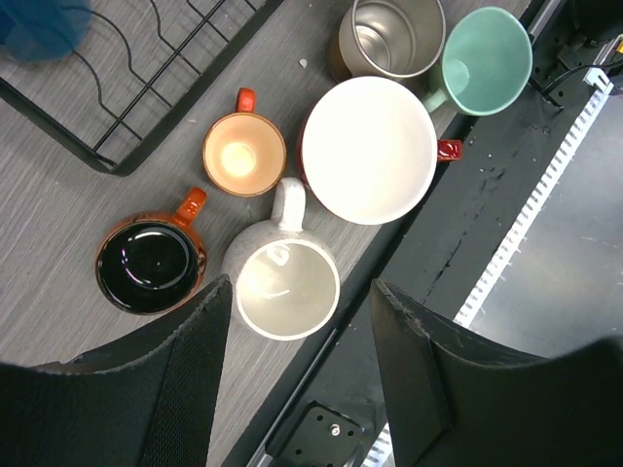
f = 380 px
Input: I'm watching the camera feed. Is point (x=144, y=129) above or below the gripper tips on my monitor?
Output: Above
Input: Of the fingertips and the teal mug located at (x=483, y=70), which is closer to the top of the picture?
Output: The teal mug located at (x=483, y=70)
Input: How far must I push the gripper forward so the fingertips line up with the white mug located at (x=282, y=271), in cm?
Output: Approximately 12.2 centimeters
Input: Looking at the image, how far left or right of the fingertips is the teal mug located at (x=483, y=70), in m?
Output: Right: 0.175 meters
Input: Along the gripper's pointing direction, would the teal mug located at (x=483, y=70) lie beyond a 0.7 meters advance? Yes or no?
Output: No
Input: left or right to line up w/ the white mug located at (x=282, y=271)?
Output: Left
